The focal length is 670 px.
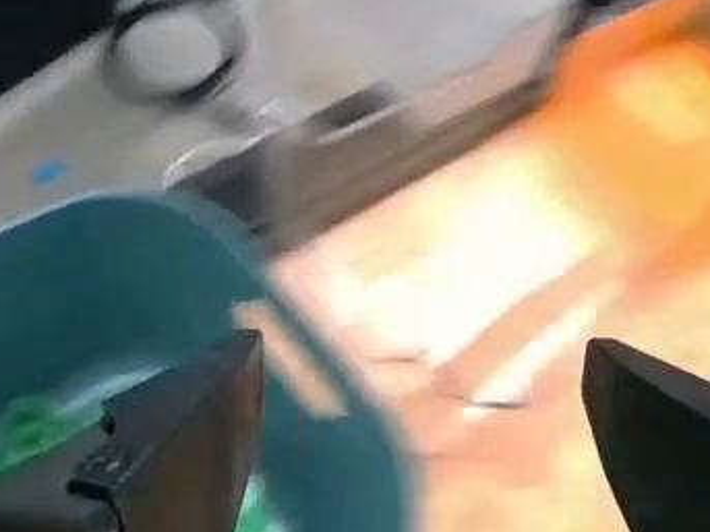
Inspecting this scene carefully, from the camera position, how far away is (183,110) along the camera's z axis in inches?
60.71

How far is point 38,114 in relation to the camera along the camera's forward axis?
1.456 m

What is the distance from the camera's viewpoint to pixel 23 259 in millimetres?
265

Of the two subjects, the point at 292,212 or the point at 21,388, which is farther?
the point at 292,212

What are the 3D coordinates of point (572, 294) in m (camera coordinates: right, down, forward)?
(0.142, 0.019, 0.436)

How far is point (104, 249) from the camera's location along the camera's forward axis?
0.288m

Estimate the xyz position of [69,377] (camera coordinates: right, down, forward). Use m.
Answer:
(-0.140, 0.055, 0.332)

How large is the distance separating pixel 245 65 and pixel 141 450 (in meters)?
1.662

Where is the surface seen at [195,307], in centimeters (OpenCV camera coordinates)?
(-7.4, 1.9, 31.2)

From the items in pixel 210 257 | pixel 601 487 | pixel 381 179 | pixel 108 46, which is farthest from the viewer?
pixel 108 46

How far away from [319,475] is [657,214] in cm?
33.3

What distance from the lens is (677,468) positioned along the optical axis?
8.1cm

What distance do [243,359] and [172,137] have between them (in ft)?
4.856

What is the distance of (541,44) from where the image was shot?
0.528m

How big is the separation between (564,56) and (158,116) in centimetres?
120.7

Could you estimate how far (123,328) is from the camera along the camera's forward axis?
13.17 inches

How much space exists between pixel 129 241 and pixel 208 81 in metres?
1.341

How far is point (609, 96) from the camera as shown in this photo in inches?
21.96

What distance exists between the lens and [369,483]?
0.256m

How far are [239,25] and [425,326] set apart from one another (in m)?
1.499

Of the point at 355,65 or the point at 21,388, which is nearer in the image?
the point at 21,388

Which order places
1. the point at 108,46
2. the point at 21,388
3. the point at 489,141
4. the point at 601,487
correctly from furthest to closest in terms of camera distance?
the point at 108,46 → the point at 489,141 → the point at 601,487 → the point at 21,388
